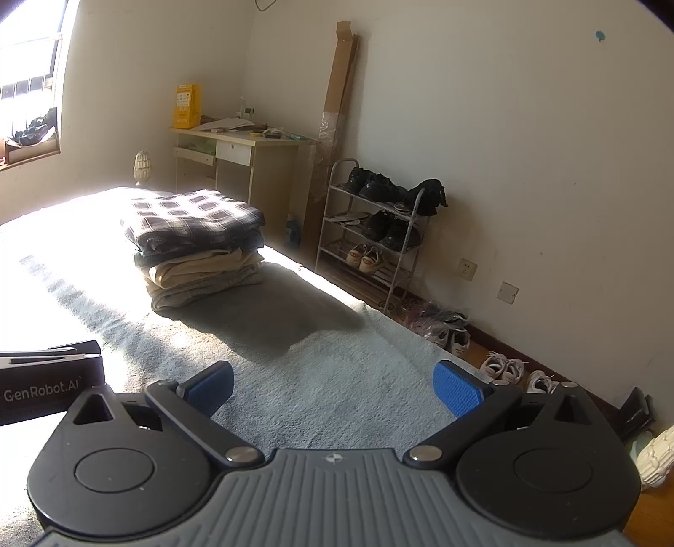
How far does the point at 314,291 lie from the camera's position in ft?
2.140

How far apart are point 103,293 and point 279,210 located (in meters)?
1.143

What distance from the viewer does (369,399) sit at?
419 mm

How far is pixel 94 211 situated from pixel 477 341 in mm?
1596

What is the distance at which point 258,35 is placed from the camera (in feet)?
4.746

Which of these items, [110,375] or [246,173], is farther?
[246,173]

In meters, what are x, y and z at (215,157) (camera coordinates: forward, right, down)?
(1.378, -0.590, -0.646)

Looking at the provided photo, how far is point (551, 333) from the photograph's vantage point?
3.742 ft

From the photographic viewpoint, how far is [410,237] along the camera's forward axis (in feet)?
3.936

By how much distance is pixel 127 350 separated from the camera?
16.57 inches

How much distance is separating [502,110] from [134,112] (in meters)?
1.798

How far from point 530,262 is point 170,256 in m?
1.252

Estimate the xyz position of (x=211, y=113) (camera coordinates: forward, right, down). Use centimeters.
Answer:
(159.4, -75.7, -107.0)

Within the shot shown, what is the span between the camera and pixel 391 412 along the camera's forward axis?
15.89 inches

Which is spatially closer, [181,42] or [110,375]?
[110,375]

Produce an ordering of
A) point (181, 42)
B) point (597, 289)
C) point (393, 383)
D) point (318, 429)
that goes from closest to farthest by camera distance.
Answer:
1. point (318, 429)
2. point (393, 383)
3. point (597, 289)
4. point (181, 42)

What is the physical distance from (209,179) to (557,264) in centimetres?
172.0

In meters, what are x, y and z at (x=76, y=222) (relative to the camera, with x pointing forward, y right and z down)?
(0.646, -0.727, -0.185)

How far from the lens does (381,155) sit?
4.354ft

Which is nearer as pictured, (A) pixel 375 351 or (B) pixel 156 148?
(A) pixel 375 351

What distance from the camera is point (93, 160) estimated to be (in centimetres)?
120.5

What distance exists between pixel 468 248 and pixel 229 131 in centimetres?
126.1

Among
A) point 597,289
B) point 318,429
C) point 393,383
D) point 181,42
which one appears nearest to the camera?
point 318,429
